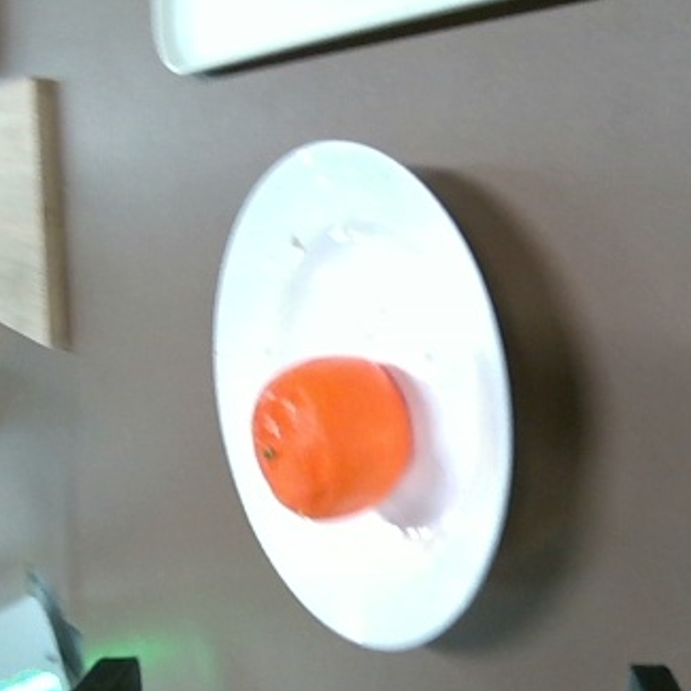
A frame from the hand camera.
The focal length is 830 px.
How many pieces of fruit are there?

Just one.

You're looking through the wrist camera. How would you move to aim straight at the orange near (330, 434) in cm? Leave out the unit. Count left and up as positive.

[3.6, 1.6]

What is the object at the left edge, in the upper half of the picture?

It is a light brown wooden board, only partly in view.

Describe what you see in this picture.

An orange fruit sits on a white oval-looking plate on a brownish-grey surface, with parts of a wooden board and a white tray-like object at the edges.

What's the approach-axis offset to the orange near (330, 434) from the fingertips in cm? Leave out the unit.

18.8

